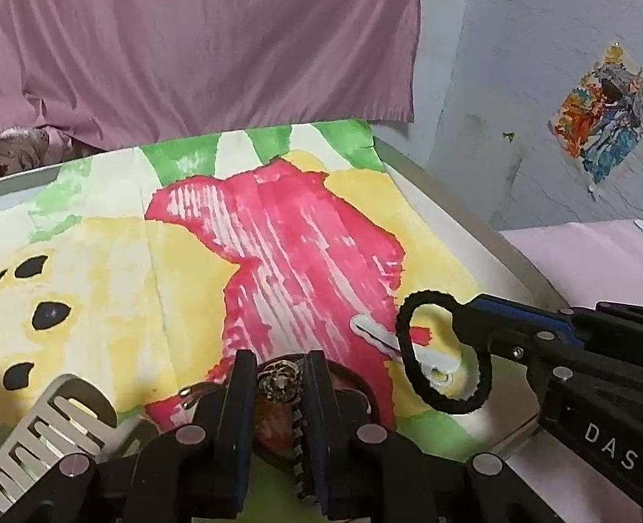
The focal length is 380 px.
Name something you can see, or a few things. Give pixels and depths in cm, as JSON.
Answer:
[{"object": "silver comb clip", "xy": [50, 428], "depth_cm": 7.3}, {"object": "white hair clip", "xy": [383, 337], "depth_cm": 17.7}, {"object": "small silver ornament", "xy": [278, 382], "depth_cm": 12.3}]

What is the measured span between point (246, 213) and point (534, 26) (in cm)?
119.3

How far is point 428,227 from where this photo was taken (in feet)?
0.847

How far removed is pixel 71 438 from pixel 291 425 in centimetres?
8.1

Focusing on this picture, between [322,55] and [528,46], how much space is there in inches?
26.61

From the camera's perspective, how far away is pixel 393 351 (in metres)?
0.174

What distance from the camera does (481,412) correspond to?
15.3 centimetres

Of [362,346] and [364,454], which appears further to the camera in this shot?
[362,346]

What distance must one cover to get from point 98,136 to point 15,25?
1.585 ft

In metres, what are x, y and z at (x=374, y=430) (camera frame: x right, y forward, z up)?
(0.013, 0.079, -0.038)

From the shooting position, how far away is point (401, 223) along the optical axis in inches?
10.16

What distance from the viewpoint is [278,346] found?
6.55 inches

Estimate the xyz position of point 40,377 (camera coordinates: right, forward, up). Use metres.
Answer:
(-0.123, 0.128, -0.052)

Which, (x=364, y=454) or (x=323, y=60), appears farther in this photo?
(x=323, y=60)

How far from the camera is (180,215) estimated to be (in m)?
0.230

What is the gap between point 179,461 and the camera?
6.4cm

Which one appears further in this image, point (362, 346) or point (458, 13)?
point (458, 13)

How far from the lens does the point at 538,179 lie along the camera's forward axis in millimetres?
1025
